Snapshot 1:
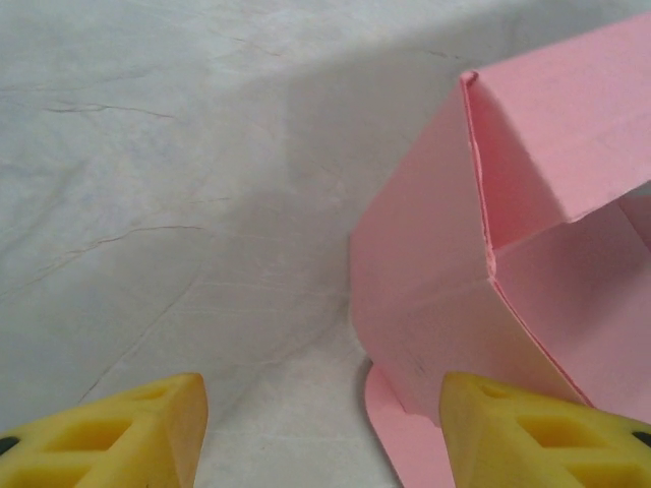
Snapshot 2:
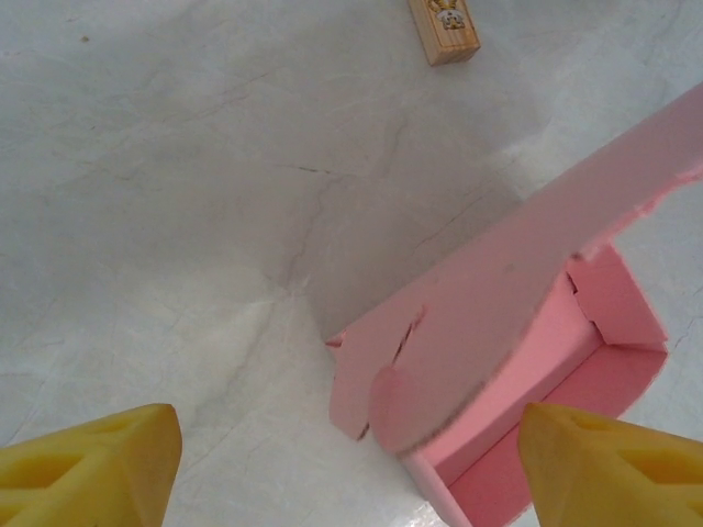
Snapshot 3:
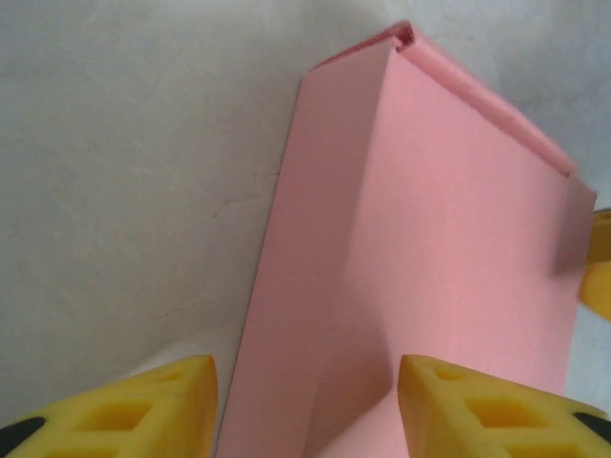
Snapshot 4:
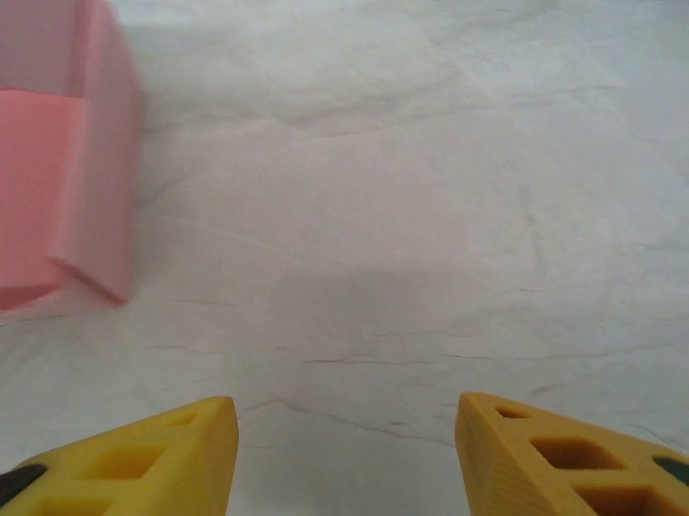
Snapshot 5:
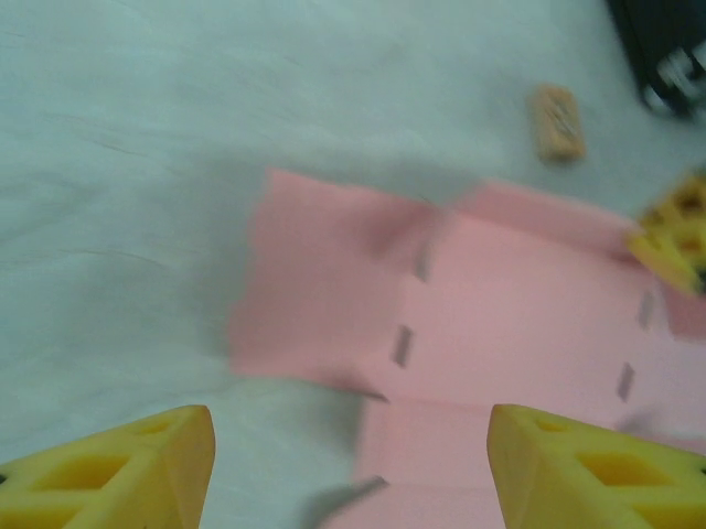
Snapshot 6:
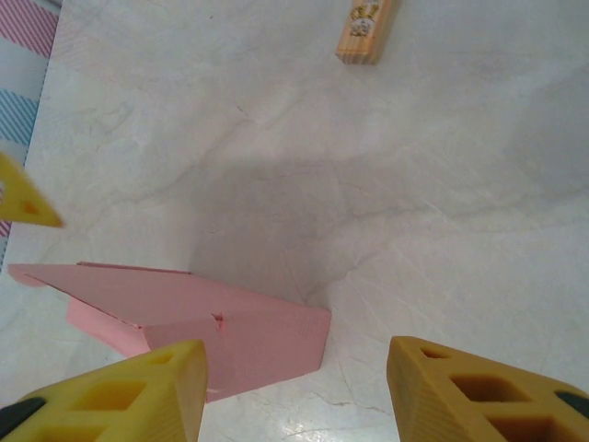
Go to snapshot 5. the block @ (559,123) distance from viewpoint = 31.9 centimetres
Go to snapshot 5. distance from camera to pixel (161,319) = 21.6 centimetres
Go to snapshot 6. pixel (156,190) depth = 38.8 centimetres
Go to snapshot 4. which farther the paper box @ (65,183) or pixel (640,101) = pixel (640,101)
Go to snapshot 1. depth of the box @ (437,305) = 9.6 centimetres
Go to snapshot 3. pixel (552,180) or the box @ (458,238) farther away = pixel (552,180)
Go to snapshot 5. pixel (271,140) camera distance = 26.7 centimetres
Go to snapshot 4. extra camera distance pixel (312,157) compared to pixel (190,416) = 10.0 centimetres
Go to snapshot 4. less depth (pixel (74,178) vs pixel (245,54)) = pixel (74,178)
